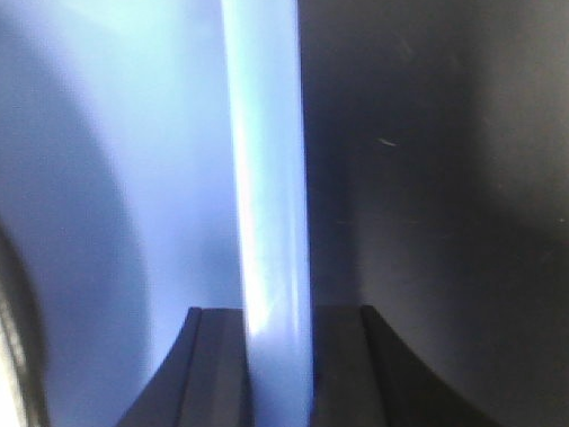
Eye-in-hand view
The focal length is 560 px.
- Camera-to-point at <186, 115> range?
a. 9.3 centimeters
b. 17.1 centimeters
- b.
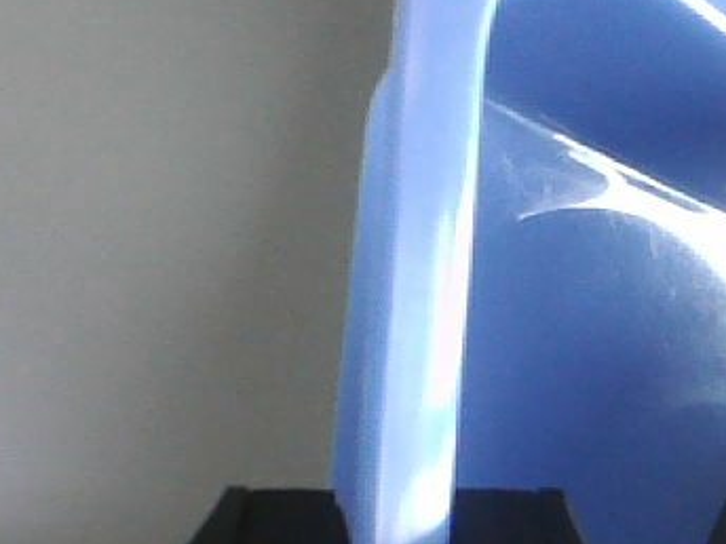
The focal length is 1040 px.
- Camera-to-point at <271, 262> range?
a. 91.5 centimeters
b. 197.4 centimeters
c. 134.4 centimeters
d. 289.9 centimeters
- c.
